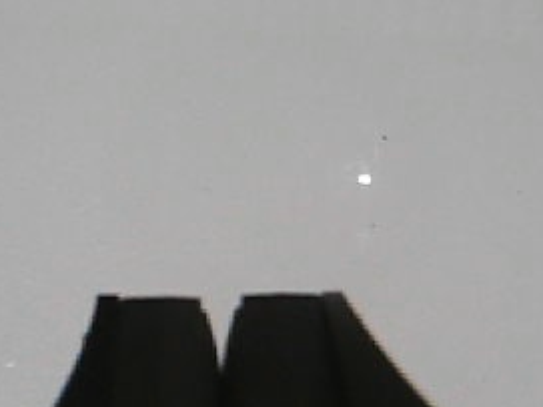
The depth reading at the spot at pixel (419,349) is thirty-five centimetres.
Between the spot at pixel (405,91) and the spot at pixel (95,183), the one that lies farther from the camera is the spot at pixel (405,91).
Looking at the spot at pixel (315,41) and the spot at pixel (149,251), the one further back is the spot at pixel (315,41).
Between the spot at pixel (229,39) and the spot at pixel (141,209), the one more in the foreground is the spot at pixel (141,209).
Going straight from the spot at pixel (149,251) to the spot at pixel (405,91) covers seventeen centimetres.
